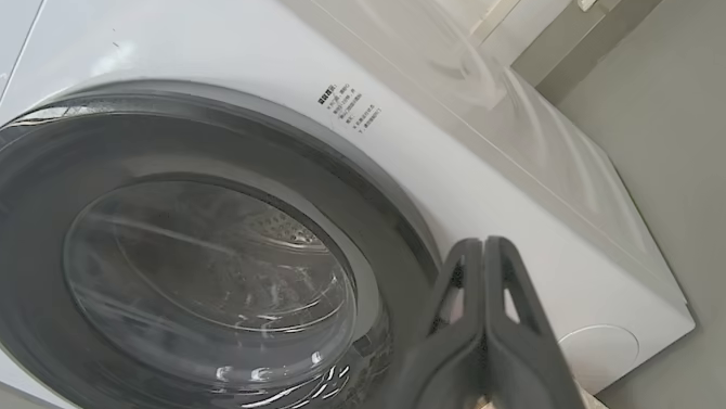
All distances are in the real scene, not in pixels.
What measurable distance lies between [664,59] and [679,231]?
0.40 meters

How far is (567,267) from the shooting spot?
0.49 m

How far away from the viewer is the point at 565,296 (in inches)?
20.21

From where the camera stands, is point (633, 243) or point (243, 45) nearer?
point (243, 45)

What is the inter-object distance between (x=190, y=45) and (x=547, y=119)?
0.44 m

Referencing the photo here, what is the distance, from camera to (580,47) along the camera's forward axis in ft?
3.45

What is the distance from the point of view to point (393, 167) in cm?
46.3

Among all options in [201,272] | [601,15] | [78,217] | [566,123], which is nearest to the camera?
[78,217]

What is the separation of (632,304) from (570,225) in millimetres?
119

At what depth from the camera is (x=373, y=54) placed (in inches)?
17.63

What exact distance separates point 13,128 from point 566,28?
103.3cm

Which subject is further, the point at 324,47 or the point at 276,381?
the point at 276,381

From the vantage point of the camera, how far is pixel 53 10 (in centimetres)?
43.7

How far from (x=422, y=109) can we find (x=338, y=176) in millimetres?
88

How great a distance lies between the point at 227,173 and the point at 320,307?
0.23 m

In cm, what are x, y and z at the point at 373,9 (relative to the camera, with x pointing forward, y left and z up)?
(52.4, -0.9, 19.4)

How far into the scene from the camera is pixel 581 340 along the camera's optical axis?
54.2 centimetres

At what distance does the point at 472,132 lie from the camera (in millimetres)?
466

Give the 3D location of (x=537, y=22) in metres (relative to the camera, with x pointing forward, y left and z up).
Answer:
(1.177, -0.406, 0.429)

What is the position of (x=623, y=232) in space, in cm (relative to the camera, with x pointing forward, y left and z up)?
(55.2, -28.6, -3.3)

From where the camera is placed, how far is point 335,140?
44.0cm

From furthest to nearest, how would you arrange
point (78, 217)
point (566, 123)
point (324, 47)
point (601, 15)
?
point (601, 15) > point (566, 123) > point (78, 217) > point (324, 47)

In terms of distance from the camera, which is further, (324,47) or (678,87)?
(678,87)
